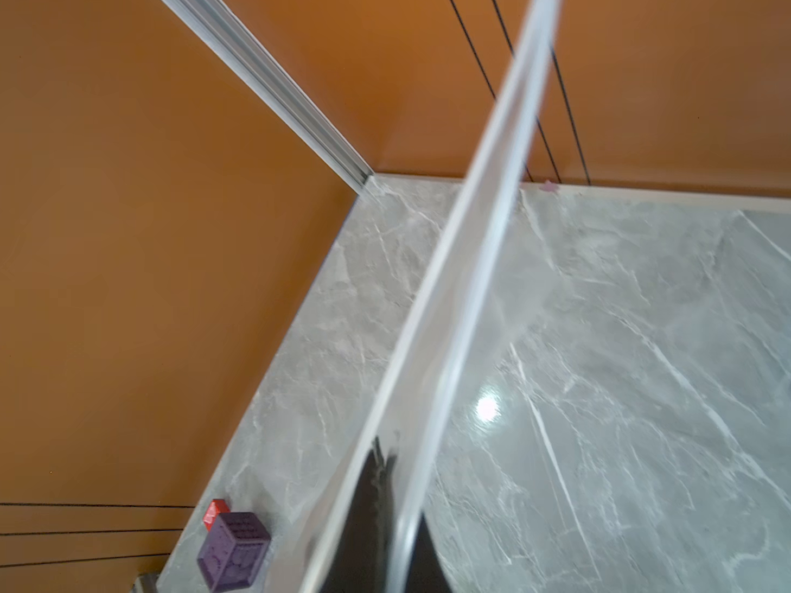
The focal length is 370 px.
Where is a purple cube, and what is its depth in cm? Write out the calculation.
Position in the image: (235, 546)
Edges: (205, 540), (261, 565)
Span in pixels = sqrt((261 - 205)**2 + (565 - 540)**2) = 61 px
True span ~ 7.5 cm
Distance = focal length * true span / span in pixels = 370 * 7.5 / 61 = 45.5 cm
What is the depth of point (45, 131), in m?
0.42
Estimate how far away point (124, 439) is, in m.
0.53
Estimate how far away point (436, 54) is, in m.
0.39
